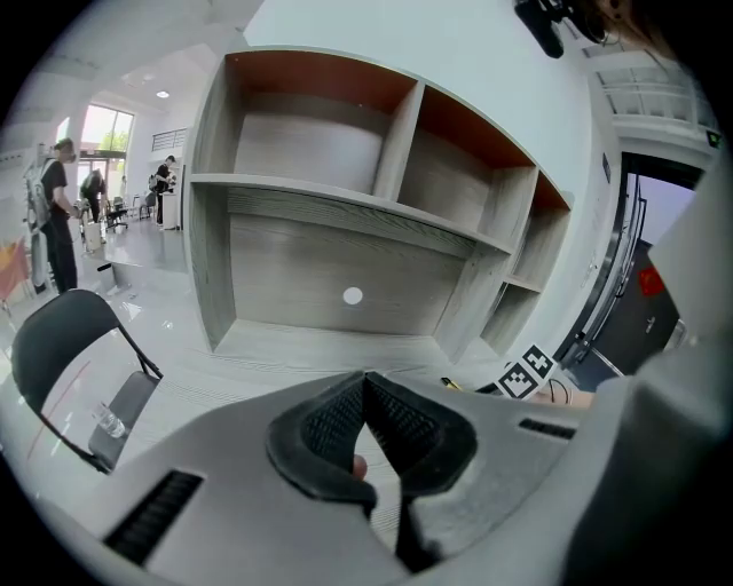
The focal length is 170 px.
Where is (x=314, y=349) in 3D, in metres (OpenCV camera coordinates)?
(-0.118, 0.149, 0.395)

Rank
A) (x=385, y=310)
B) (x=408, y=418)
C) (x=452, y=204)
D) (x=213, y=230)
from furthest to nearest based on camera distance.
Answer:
(x=385, y=310)
(x=452, y=204)
(x=213, y=230)
(x=408, y=418)

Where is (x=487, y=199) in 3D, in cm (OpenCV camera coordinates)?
(33.8, -24.2, 38.1)

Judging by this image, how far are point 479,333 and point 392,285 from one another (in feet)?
1.55

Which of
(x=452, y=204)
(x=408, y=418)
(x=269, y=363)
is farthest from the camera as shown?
(x=452, y=204)

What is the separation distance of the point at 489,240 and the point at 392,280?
0.24m

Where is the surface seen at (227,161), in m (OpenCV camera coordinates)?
(-0.259, -0.241, 0.233)

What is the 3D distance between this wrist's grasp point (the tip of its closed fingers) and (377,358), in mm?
328

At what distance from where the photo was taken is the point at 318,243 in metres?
0.37

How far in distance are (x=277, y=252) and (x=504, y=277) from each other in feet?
1.72

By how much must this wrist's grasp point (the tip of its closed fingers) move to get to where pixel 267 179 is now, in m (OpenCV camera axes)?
(-0.137, -0.201, 0.082)

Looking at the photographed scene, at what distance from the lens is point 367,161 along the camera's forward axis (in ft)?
1.03

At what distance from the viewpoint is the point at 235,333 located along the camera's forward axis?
0.36 metres

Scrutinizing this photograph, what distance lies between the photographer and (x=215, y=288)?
0.29 meters

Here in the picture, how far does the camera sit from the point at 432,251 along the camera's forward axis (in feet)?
1.39

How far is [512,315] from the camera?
498 mm

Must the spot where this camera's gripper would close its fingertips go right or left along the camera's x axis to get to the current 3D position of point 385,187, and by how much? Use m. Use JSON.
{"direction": "right", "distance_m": 0.027}

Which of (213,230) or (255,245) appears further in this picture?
(255,245)

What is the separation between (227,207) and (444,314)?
63.7 cm

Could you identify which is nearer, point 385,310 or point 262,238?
point 262,238

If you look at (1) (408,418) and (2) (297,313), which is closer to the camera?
(1) (408,418)

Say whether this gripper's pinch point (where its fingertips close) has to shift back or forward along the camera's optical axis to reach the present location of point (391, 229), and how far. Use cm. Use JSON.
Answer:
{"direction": "forward", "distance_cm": 26.0}

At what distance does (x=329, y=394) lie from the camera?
0.07 meters

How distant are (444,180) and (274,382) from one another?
1.905ft

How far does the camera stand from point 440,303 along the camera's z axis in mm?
505

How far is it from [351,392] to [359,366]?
12.62 inches

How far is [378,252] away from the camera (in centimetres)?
40.5
